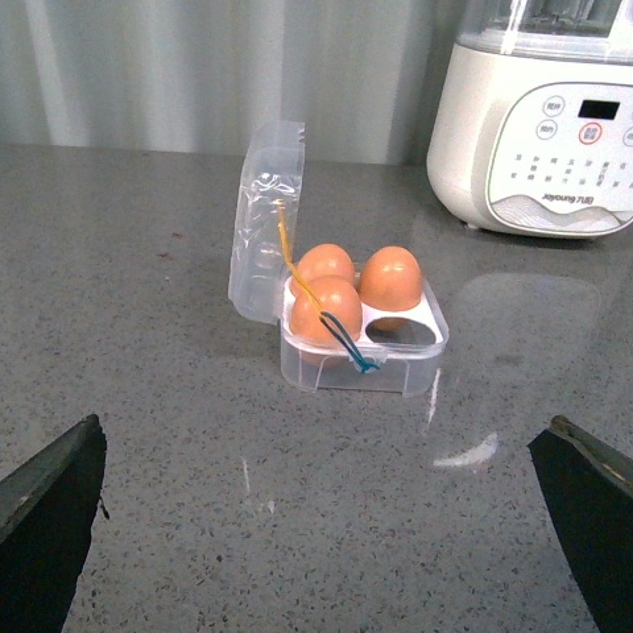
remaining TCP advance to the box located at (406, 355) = 17.3 cm
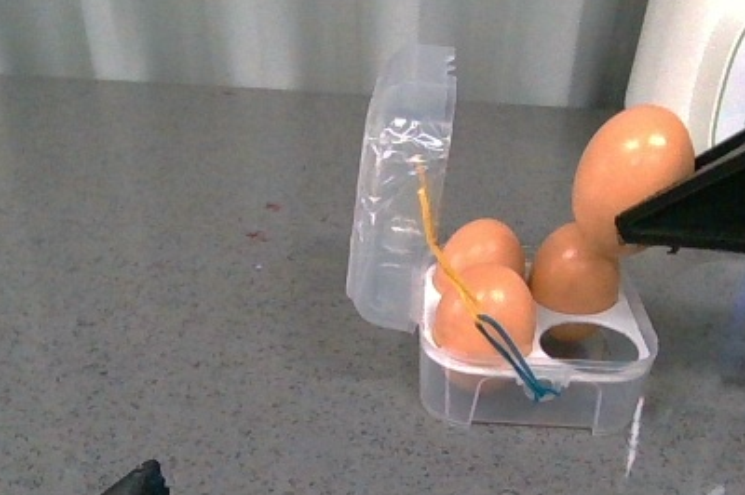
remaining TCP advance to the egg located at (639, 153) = 19.0 cm
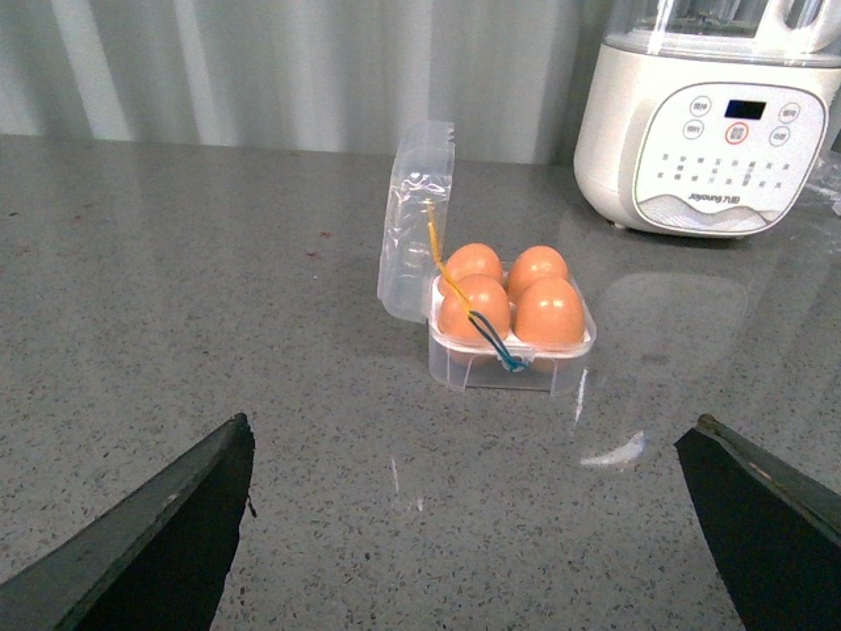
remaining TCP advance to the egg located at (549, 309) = 18.8 cm
